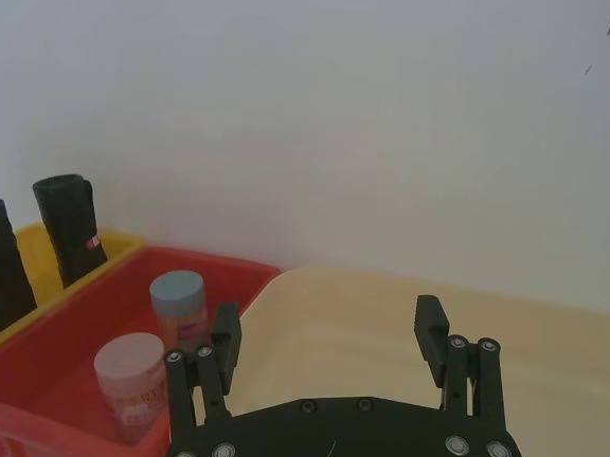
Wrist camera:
> In this picture, how far from the camera is the spot at (340, 302)? Measure in cm. Leave out the unit.
43.3
> Tell me if the spot at (75, 318) is farther away than the spot at (28, 257). True or false?
false
> Of the spot at (312, 67) and the spot at (298, 240), which one is farther from the camera?
spot at (298, 240)
> Estimate the distance from the camera to the spot at (376, 394). Measure in cm. Leave out the unit.
37.9
> The spot at (166, 279) is how far from the camera? Measure in cm. Leave out the unit.
39.5
> For the log: distance between the spot at (28, 257) and the spot at (312, 67)? Measure in cm. Leave out the unit.
41.6
> If you stretched a string from the spot at (340, 302) straight to the spot at (298, 240), how long would it be? Measure in cm. Leave out the unit.
7.9
